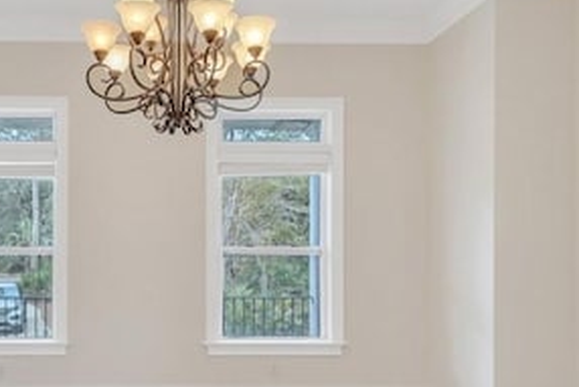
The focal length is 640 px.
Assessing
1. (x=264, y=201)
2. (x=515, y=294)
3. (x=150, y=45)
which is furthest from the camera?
(x=264, y=201)

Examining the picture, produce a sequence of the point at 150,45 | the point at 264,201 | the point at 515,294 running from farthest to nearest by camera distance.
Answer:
the point at 264,201 → the point at 515,294 → the point at 150,45

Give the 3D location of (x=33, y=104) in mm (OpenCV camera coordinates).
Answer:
(-2038, -719, 4865)

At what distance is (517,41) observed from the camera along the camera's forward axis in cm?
462

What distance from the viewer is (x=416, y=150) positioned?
18.0 ft

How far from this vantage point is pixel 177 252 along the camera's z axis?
16.4ft

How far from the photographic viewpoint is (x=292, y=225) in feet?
17.5

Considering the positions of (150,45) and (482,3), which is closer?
(150,45)

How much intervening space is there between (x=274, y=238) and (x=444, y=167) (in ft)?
4.56

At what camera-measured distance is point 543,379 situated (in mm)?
4436

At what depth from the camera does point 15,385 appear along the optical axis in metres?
4.61

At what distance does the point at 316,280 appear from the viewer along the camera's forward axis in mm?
5344

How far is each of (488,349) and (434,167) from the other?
1.53m

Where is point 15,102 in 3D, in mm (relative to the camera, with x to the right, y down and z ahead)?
(-2183, -737, 4841)

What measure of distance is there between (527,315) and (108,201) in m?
3.06

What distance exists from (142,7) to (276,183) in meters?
2.73

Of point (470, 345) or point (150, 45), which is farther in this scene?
point (470, 345)

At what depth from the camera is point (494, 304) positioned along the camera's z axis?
4442mm

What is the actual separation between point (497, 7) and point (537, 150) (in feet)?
3.19

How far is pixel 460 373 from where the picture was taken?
4.83 m

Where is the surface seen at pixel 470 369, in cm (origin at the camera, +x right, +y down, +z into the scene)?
(123, 124, 469)

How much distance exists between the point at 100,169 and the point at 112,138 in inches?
10.3
